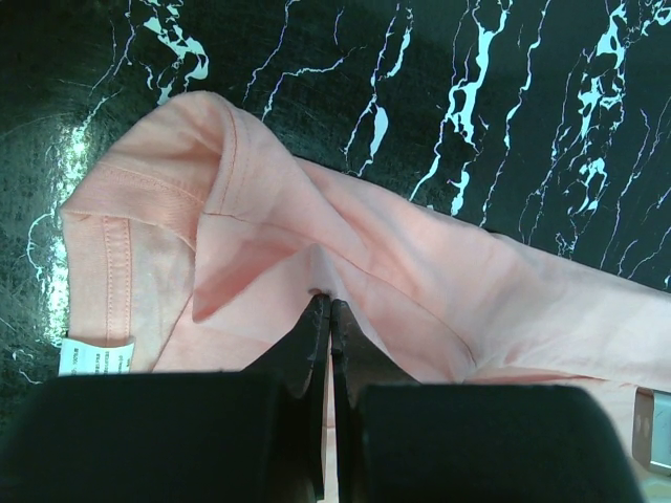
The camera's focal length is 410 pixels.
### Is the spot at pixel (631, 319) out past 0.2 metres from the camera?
Yes.

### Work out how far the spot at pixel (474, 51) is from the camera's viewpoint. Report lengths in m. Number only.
0.234

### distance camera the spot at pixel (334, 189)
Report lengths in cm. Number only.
21.8

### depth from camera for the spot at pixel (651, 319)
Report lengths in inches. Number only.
13.8

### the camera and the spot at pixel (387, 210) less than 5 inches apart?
No.

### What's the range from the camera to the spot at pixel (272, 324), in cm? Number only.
22.0

